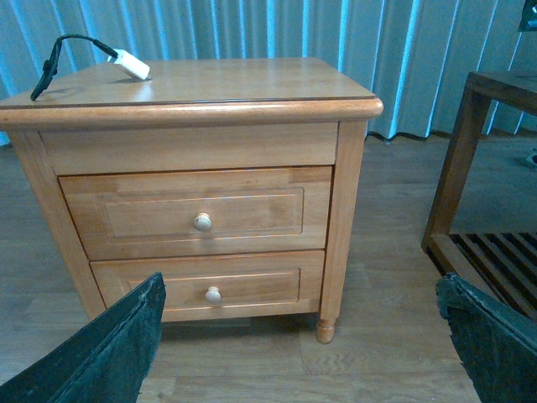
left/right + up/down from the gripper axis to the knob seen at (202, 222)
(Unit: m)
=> Left: 0.103 metres / down: 0.186 metres.
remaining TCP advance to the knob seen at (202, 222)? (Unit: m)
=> 0.320 metres.
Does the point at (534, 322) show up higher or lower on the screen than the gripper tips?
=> Lower.
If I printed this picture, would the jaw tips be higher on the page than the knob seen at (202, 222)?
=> No.
